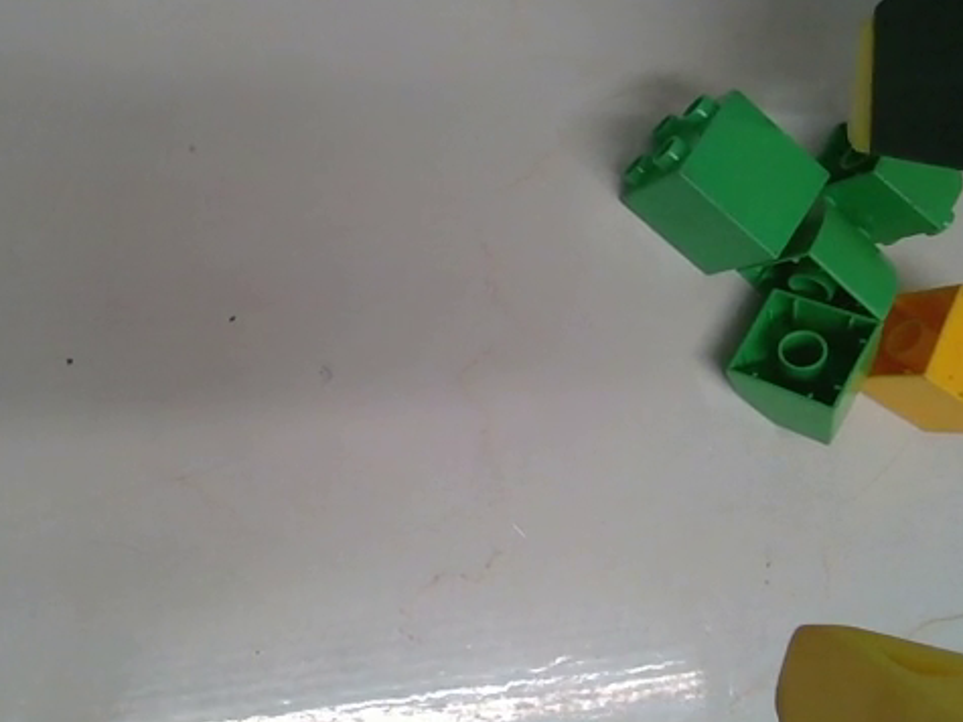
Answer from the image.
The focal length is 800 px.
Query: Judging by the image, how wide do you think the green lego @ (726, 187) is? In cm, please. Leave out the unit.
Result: 5.1
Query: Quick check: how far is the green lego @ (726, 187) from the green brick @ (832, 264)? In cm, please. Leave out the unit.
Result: 3.9
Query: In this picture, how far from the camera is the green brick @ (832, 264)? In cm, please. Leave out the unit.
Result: 22.5
